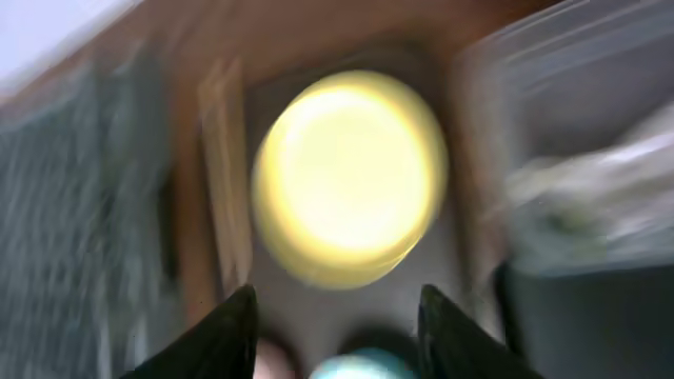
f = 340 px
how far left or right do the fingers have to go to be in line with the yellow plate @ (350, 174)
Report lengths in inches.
right 0.6in
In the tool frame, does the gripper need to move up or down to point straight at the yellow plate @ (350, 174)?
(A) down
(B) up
A
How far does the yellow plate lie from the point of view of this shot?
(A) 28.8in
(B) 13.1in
B
